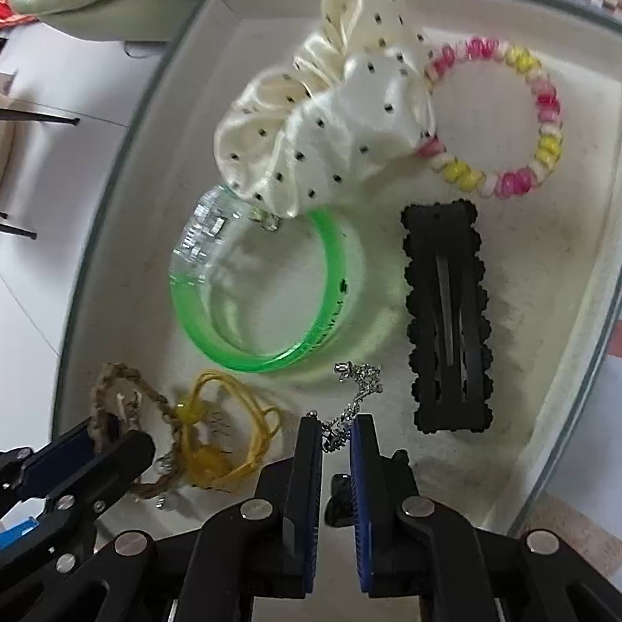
Can you estimate how wide the black hair clip near (x=446, y=326) actually is? Round it.
Around 1 inch across.

Which has more distance from the camera: the black hair clip near (x=446, y=326) or the cream dotted scrunchie near (x=330, y=121)?
the black hair clip

